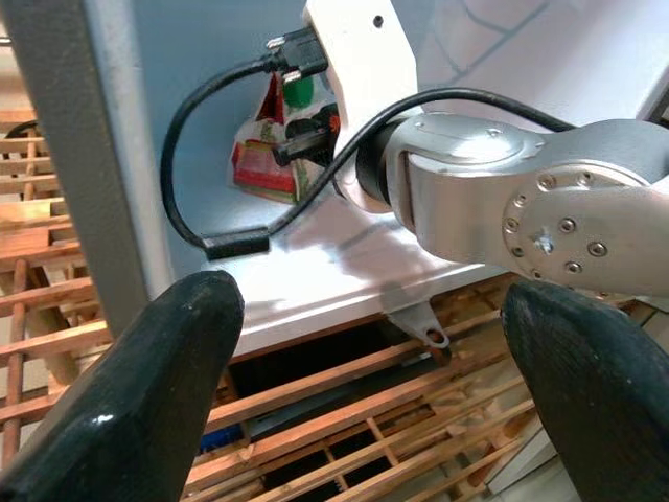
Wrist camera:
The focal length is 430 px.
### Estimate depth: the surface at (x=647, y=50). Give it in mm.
309 millimetres

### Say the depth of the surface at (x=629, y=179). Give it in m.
0.125 metres

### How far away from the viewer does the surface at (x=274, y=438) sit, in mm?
252 millimetres

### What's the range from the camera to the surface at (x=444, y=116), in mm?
185 millimetres

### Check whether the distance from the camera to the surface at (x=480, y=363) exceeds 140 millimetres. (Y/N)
Y

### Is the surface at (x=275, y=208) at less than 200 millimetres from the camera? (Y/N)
N

